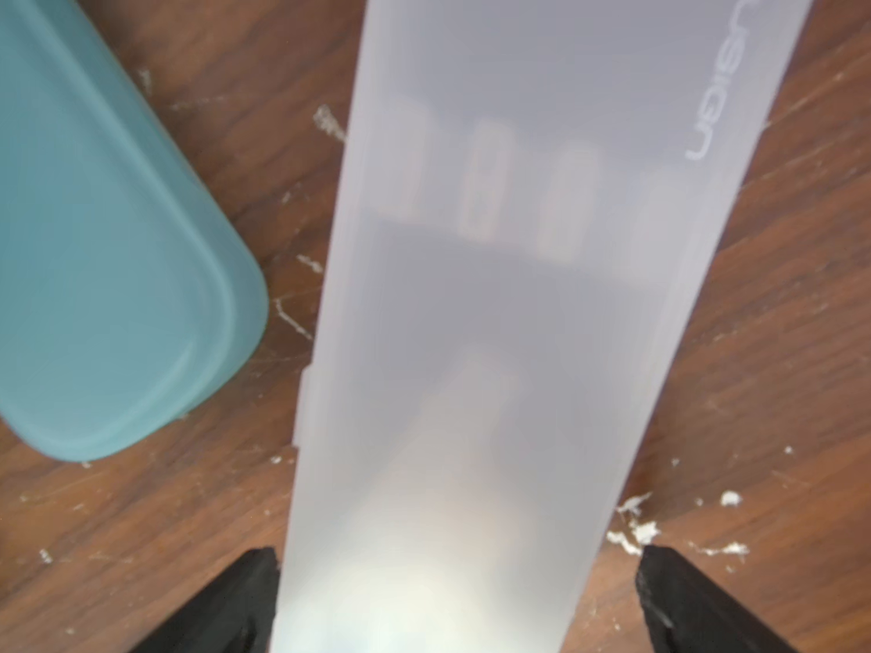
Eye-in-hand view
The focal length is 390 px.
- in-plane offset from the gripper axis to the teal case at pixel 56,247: 0.089m to the left, 0.067m up
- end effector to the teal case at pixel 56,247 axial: 0.027m
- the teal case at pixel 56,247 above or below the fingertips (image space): above
